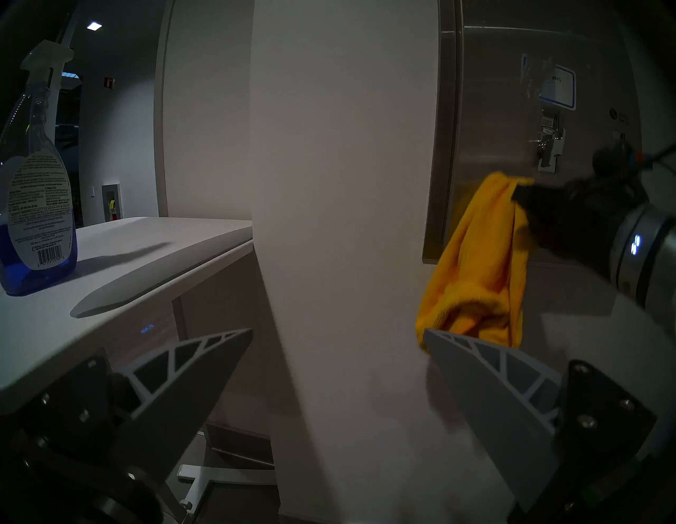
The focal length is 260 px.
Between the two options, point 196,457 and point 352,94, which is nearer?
point 352,94

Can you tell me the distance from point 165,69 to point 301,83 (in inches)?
24.25

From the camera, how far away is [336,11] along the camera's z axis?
1.030 feet

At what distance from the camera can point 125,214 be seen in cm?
261.9

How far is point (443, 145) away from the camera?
1.077 ft

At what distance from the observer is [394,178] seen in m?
0.369

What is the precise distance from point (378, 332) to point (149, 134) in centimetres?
305.0

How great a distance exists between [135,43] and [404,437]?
12.769ft

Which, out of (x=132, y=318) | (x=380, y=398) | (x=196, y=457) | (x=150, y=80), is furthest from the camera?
(x=150, y=80)

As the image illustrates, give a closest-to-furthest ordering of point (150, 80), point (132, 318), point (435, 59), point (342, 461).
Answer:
point (132, 318) → point (435, 59) → point (342, 461) → point (150, 80)

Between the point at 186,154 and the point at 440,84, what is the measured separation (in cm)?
68.9

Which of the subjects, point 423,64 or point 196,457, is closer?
point 423,64

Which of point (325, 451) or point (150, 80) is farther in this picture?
point (150, 80)

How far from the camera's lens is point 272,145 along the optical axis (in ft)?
1.269

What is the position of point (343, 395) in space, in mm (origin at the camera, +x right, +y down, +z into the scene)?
(12, 261, 493)

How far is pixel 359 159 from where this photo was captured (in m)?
0.370

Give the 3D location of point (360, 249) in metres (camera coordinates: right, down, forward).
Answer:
(0.038, -0.022, 0.408)

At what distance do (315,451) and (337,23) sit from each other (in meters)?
0.821

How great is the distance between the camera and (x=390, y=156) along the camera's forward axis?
1.187ft

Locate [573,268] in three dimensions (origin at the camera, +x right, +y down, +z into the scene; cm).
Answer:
(35.5, 0.8, 33.5)

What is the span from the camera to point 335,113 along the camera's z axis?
0.358 meters

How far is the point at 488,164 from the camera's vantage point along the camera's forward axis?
0.986 ft

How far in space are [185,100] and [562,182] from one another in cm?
87.8
